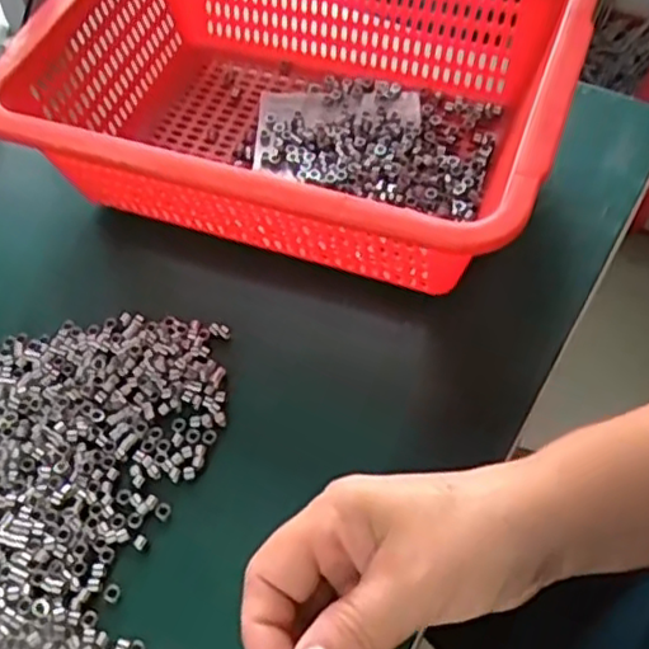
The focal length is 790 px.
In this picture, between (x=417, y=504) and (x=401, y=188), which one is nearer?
(x=417, y=504)

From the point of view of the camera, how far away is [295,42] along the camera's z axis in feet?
1.87

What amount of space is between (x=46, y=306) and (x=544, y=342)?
11.35 inches

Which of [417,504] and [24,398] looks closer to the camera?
[417,504]

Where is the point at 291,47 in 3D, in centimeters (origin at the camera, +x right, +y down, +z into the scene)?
(-2.4, -20.2, 57.3)

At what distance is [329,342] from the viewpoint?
1.457ft

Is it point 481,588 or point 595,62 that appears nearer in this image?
point 481,588

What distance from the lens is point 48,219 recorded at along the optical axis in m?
0.50

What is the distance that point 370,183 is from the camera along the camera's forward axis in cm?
49.4

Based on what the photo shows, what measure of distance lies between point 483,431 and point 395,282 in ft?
0.32

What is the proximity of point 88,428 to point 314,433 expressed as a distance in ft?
0.39

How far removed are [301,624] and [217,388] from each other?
15.3 cm

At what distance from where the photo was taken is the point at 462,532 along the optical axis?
27.9cm

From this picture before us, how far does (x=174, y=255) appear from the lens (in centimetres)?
47.7

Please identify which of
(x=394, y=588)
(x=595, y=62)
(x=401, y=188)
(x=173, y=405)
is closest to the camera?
(x=394, y=588)

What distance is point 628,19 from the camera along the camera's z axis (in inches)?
69.84

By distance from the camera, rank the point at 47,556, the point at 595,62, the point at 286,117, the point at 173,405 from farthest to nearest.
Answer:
1. the point at 595,62
2. the point at 286,117
3. the point at 173,405
4. the point at 47,556

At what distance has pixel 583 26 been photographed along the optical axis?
17.40 inches

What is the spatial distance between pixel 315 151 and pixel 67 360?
207 millimetres

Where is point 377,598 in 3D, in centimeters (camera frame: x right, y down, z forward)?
(1.9, 9.6, 27.9)

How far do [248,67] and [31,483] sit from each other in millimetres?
343

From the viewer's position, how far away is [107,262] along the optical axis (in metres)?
0.48

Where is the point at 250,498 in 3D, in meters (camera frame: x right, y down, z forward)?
(-0.038, 0.089, 0.403)
